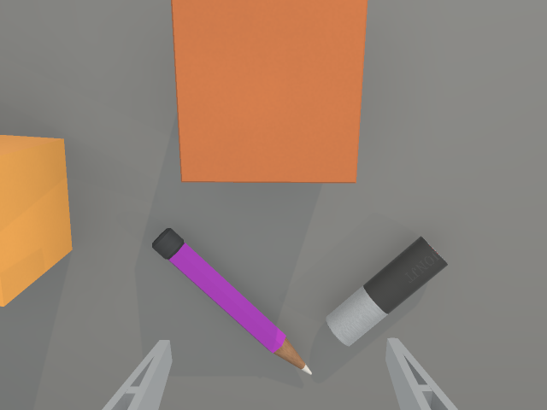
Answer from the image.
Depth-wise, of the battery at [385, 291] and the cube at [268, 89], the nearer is the cube.
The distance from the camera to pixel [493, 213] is 6.4 inches.
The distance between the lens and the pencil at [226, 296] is 6.3 inches.
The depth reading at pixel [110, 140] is 6.1 inches.
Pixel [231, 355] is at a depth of 7.1 inches.
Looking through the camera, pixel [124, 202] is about 6.3 inches away.
